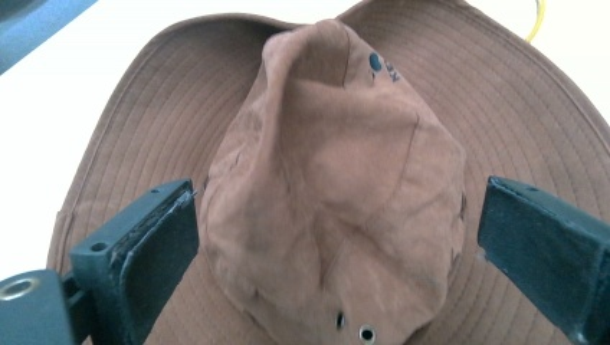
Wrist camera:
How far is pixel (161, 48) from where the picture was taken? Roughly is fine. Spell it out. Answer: Two hundred one millimetres.
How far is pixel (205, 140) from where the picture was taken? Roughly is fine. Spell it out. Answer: Two hundred twenty-six millimetres.
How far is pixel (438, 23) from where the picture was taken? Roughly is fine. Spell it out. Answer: Two hundred forty millimetres.
